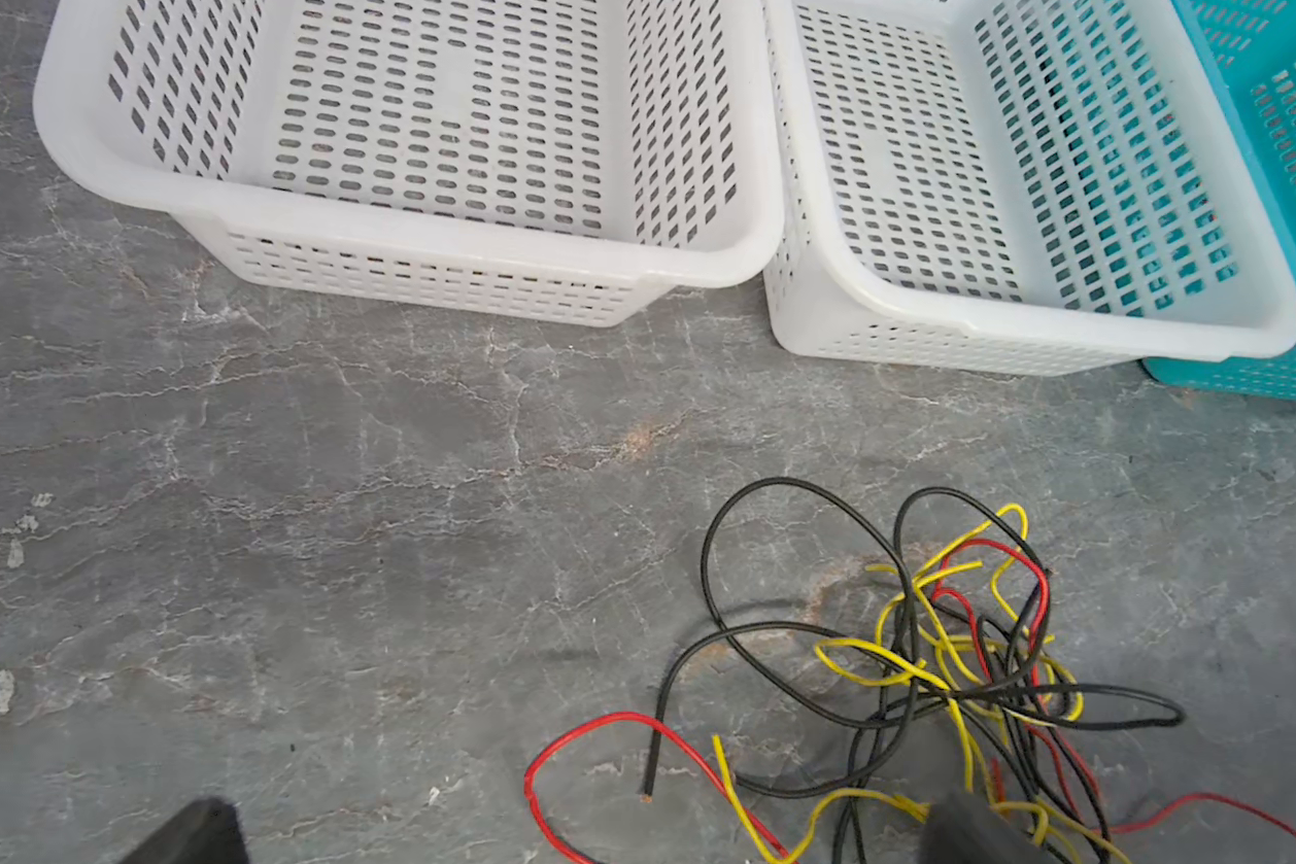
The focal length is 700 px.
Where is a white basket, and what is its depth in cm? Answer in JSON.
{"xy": [368, 37], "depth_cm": 38.8}
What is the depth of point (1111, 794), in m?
0.343
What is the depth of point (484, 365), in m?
0.344
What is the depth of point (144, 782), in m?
0.255
